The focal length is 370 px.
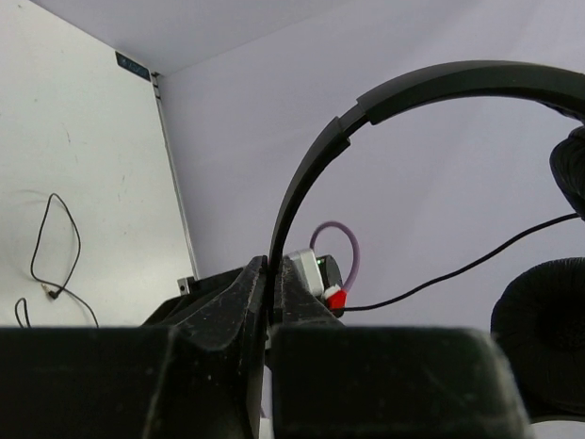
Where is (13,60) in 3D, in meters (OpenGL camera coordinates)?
(-0.421, 0.240, -0.548)

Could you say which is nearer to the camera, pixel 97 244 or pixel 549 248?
pixel 97 244

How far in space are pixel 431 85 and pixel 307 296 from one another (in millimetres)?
66

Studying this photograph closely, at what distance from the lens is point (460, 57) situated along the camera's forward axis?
2.517 feet

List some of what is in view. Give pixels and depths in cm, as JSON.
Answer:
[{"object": "ear cup", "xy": [549, 333], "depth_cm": 15.9}]

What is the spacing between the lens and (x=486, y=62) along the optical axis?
3.99 inches

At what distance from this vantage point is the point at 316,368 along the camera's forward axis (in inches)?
1.27

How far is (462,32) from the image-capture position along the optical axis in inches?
30.11

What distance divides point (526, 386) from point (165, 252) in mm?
729

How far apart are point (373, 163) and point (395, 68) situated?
0.210 metres

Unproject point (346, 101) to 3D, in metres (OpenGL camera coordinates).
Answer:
(0.120, 0.266, -0.834)

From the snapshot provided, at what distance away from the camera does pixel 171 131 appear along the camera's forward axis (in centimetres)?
95.2

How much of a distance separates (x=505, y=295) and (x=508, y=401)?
167 mm

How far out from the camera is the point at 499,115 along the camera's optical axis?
740 mm

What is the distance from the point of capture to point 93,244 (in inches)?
24.08

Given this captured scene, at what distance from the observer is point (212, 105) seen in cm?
92.2

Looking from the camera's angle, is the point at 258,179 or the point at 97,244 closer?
the point at 97,244

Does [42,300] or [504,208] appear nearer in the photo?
[42,300]
